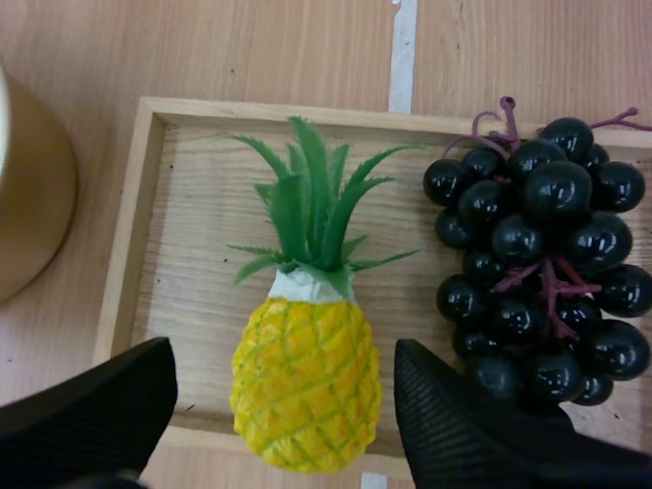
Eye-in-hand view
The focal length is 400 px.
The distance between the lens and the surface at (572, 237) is 132 millimeters.
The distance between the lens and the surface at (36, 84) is 226 millimeters.
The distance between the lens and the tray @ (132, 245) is 188 millimeters.
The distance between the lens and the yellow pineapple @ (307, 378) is 130 millimeters.
